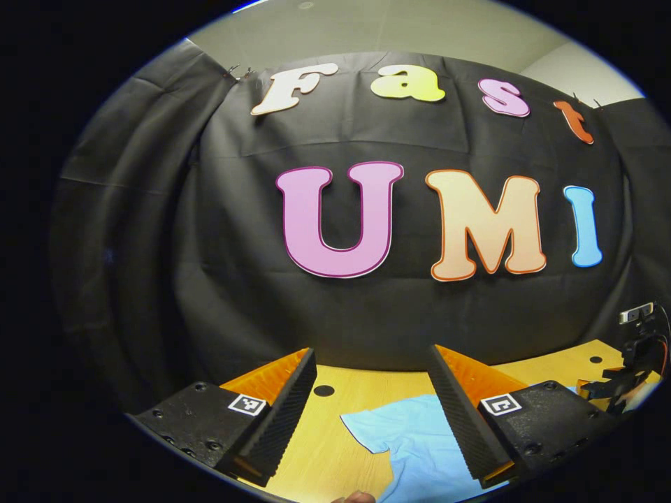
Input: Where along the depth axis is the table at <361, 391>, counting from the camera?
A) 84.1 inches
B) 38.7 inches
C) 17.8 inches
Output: C)
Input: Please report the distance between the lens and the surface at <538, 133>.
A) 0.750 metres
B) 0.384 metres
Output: B)
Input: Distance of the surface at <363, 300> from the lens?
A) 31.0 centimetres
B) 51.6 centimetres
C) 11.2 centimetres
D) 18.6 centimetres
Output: B)
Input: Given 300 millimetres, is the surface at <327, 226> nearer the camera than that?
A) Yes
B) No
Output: B)
